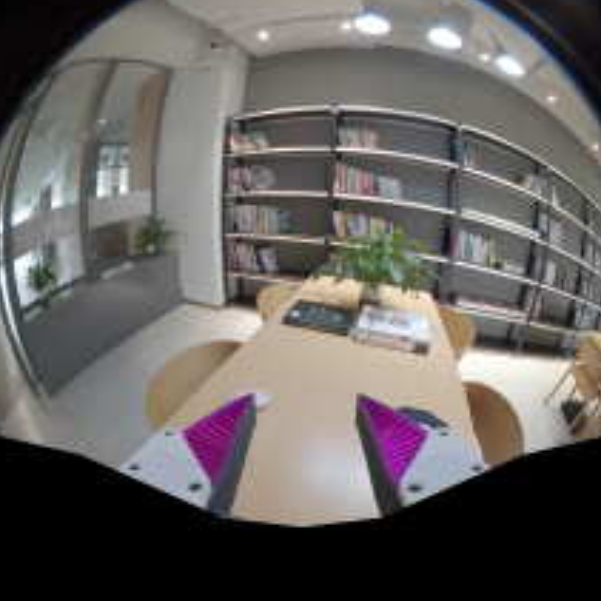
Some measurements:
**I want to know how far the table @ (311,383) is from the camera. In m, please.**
0.631

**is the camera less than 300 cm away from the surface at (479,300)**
Yes

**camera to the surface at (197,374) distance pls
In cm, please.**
76.8

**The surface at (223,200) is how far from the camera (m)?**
2.331

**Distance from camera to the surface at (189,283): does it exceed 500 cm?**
No

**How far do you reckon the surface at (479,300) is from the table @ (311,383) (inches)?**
87.3

